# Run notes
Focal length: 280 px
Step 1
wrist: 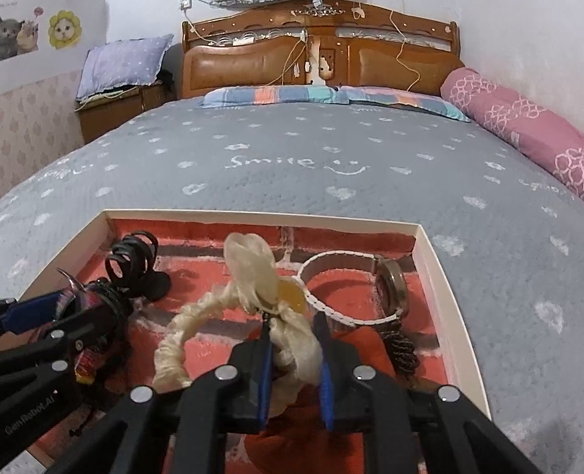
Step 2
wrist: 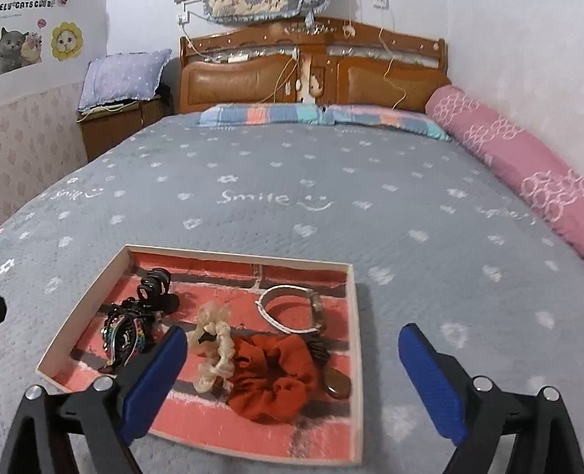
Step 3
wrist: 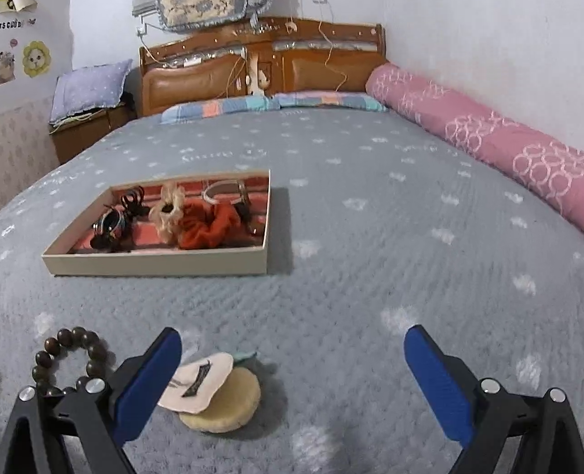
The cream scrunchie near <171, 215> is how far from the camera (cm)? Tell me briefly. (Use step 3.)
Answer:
It's roughly 32.7 cm from the lens.
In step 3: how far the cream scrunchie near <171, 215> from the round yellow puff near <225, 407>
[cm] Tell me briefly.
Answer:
They're about 24.9 cm apart.
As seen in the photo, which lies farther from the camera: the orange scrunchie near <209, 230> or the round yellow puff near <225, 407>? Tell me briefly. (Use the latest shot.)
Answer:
It's the orange scrunchie.
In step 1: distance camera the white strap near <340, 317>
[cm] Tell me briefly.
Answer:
Depth: 16.4 cm.
